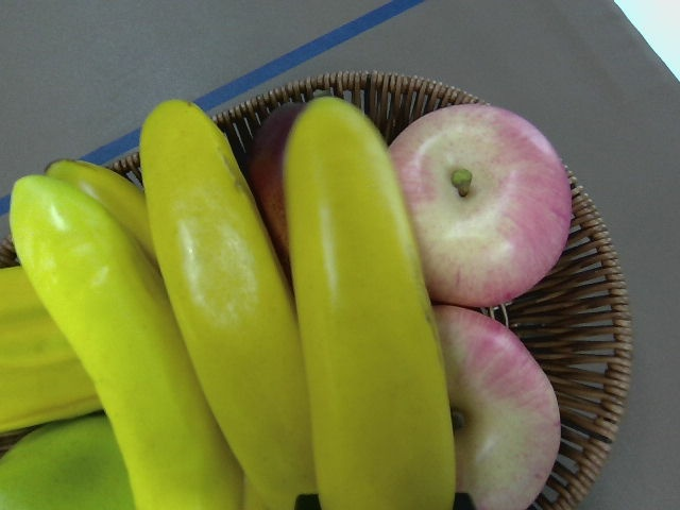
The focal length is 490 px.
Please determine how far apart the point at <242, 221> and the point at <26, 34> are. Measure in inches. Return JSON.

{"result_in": 9.8}

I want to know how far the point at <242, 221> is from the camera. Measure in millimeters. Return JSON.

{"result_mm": 176}

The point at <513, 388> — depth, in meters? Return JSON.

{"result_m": 0.172}

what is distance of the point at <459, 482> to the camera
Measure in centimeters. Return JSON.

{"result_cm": 16.8}

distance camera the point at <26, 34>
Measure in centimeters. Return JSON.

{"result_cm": 31.1}

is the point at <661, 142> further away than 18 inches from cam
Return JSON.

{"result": false}

